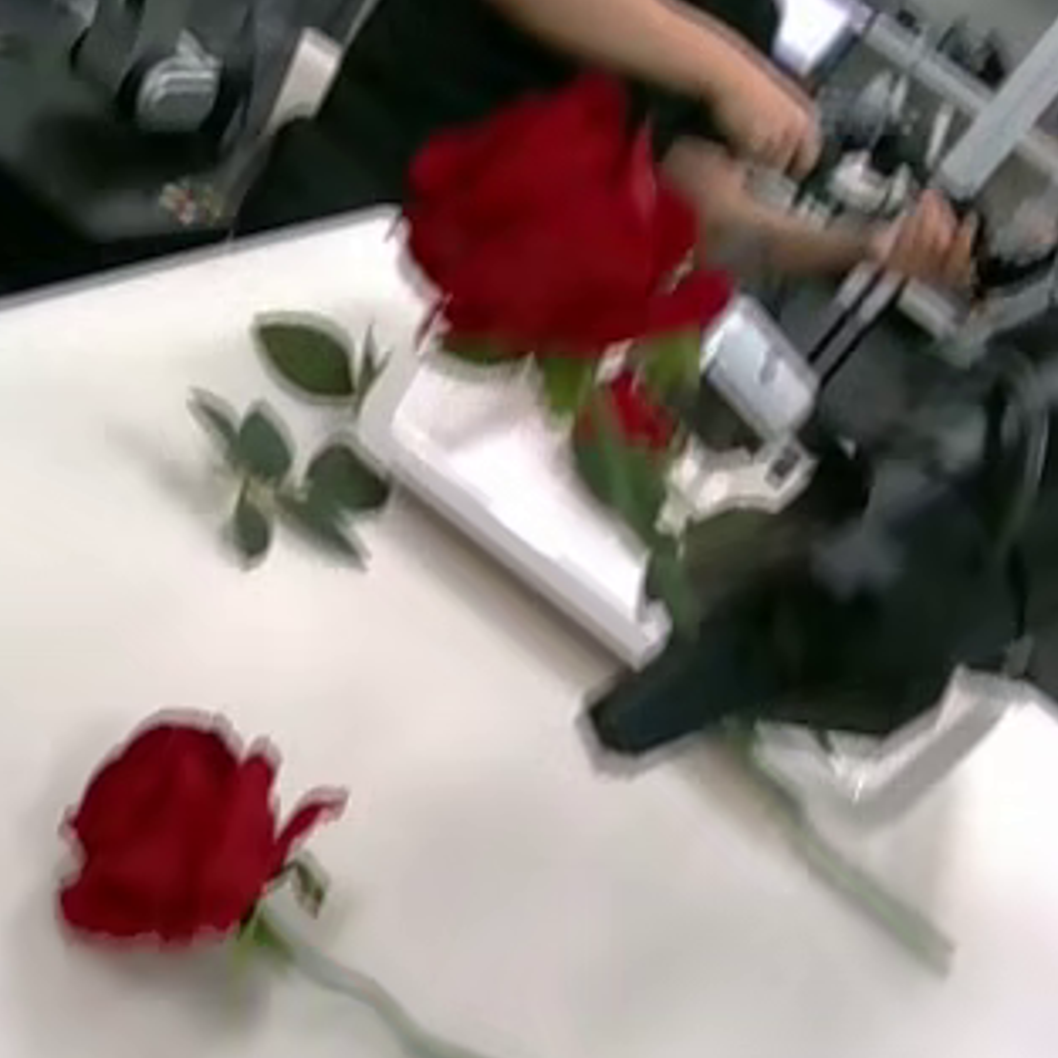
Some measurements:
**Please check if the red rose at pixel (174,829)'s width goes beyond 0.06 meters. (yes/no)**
yes

